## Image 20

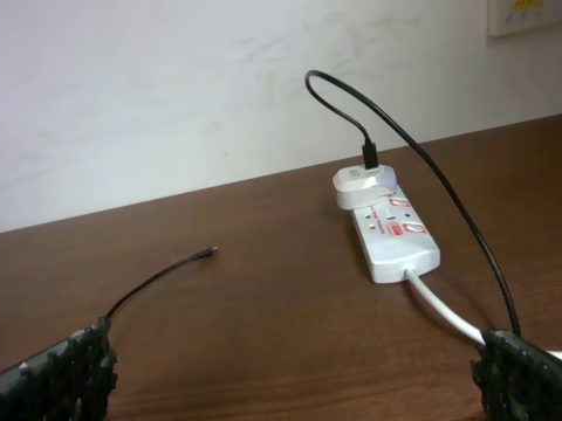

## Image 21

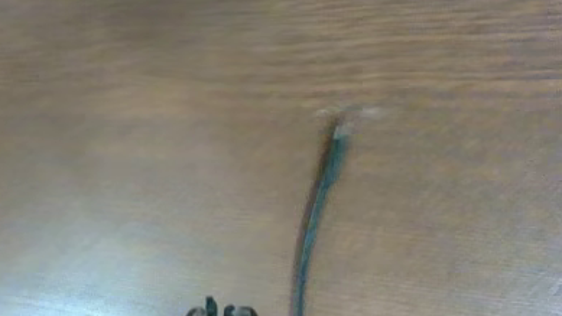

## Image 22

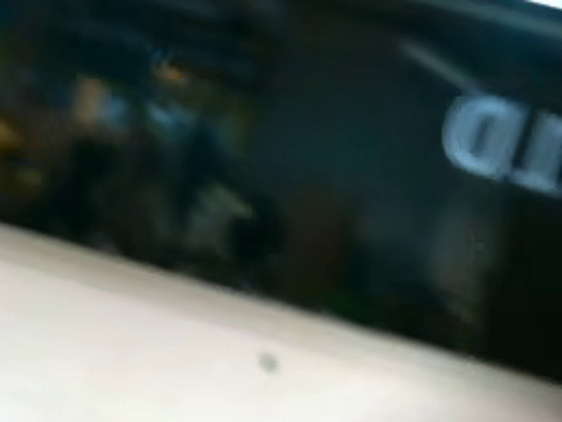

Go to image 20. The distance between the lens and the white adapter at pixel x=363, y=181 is 41.5 centimeters.
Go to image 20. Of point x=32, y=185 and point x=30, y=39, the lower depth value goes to point x=30, y=39.
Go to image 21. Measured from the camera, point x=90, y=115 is 29.0 centimeters away.
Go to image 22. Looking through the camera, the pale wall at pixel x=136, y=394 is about 83.5 centimeters away.
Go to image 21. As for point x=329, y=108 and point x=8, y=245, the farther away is point x=8, y=245.
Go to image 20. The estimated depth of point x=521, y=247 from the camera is 34.7 centimeters.
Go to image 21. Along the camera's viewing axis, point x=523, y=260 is 22.2 centimeters out.
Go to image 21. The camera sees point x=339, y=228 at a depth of 24.6 centimeters.
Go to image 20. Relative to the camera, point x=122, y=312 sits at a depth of 40.1 centimeters.
